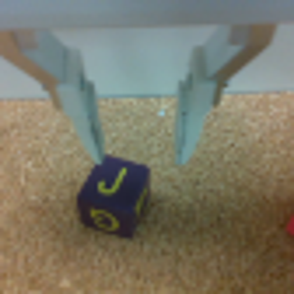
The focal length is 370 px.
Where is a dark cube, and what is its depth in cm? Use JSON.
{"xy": [113, 197], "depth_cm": 21.5}
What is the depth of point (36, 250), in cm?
23.1
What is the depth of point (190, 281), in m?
0.217
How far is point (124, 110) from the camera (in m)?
0.312
